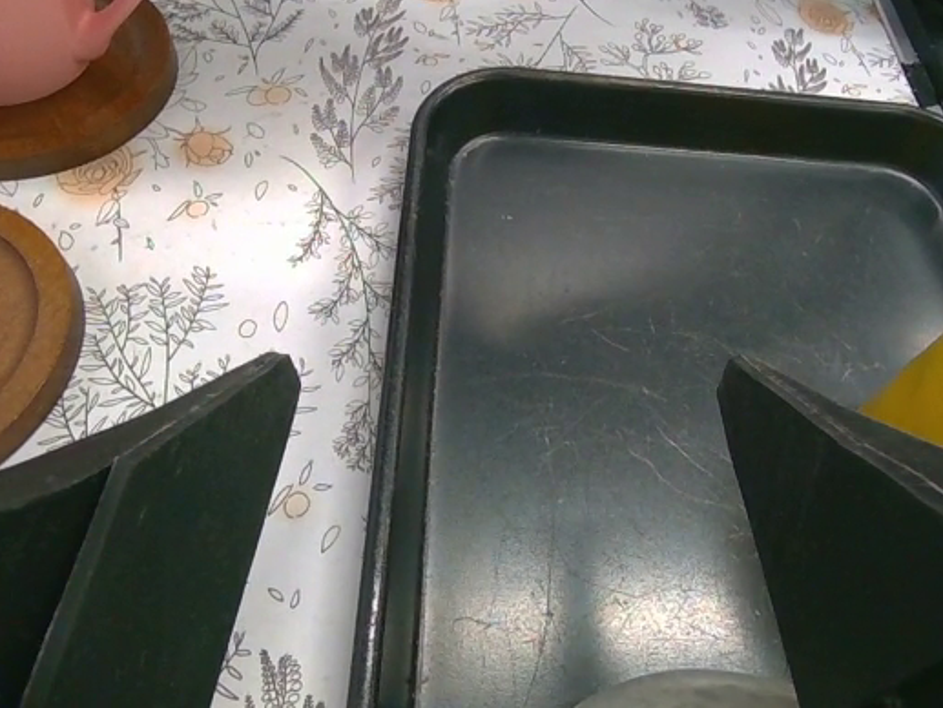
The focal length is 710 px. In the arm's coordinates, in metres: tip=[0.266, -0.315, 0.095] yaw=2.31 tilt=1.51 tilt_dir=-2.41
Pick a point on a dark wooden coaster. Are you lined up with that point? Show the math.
Dark wooden coaster: pixel (11, 320)
Going straight down, the gripper lands at: (482, 498)
Gap right in the picture ≈ -0.147 m
Gap up in the picture ≈ 0.045 m
Picture right, in the arm's axes = (cos(yaw), sin(yaw)) = (cos(2.31), sin(2.31)) = (-0.674, 0.739)
Picture up, in the arm's axes = (-sin(yaw), cos(yaw)) = (-0.739, -0.674)
Move = gap right × picture right + gap up × picture up = -0.147 × (-0.674, 0.739) + 0.045 × (-0.739, -0.674) = (0.066, -0.139) m
Goal = tip + move = (0.266, -0.315) + (0.066, -0.139) = (0.332, -0.454) m
Length of the move = √(0.066² + (-0.139)²) = 0.154 m
Lined up (within 0.02 m)? 0.154 ≥ 0.02, so no
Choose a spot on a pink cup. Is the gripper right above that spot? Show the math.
Pink cup: pixel (19, 24)
Going straight down, the gripper lands at: (482, 498)
Gap right in the picture ≈ -0.164 m
Gap up in the picture ≈ 0.136 m
Picture right, in the arm's axes = (cos(yaw), sin(yaw)) = (cos(2.31), sin(2.31)) = (-0.674, 0.739)
Picture up, in the arm's axes = (-sin(yaw), cos(yaw)) = (-0.739, -0.674)
Move = gap right × picture right + gap up × picture up = -0.164 × (-0.674, 0.739) + 0.136 × (-0.739, -0.674) = (0.010, -0.213) m
Goal = tip + move = (0.266, -0.315) + (0.010, -0.213) = (0.276, -0.528) m
Length of the move = √(0.010² + (-0.213)²) = 0.213 m
Lined up (within 0.02 m)? 0.213 ≥ 0.02, so no
